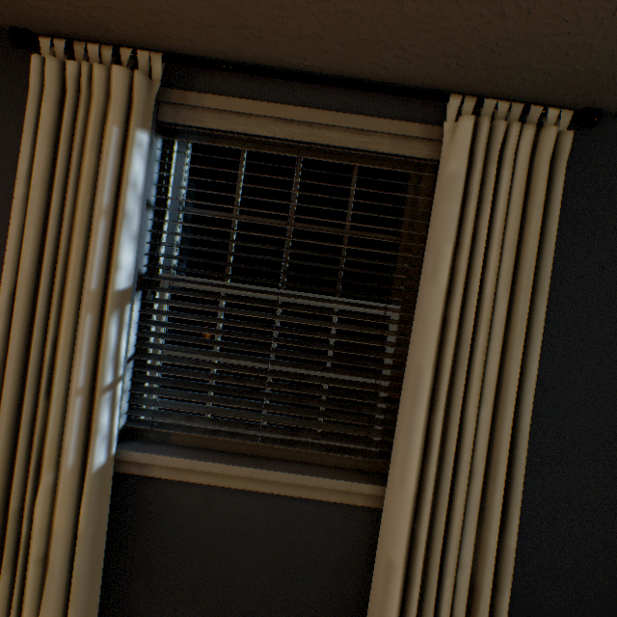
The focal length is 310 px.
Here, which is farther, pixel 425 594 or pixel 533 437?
pixel 533 437

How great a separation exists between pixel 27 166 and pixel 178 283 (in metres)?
0.64

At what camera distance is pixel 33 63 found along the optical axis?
1.08m

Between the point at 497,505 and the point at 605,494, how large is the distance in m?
0.65

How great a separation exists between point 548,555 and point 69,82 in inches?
105

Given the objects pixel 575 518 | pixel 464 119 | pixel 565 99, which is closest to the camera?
pixel 464 119

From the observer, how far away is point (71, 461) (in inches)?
43.3

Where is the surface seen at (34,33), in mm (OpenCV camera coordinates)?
(-1123, -1127, 1264)

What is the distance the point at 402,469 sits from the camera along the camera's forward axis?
1.12 meters

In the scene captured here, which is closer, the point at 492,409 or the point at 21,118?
the point at 492,409

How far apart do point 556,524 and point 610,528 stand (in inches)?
9.2

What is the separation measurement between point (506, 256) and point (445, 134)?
52cm

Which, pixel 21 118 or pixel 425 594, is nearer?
pixel 425 594

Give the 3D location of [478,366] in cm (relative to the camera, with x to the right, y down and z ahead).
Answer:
(61, 21, 111)

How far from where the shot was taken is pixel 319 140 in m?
1.27

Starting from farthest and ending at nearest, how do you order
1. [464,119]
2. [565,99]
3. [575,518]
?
[575,518]
[565,99]
[464,119]

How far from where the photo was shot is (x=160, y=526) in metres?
1.33

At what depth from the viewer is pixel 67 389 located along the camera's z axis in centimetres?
112

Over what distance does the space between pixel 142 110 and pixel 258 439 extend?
1350 mm

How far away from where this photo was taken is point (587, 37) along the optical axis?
0.96 metres

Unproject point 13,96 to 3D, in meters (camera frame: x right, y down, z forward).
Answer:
(-1.22, -0.87, 1.27)

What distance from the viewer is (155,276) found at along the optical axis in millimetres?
1334

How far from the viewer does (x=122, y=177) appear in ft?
3.67
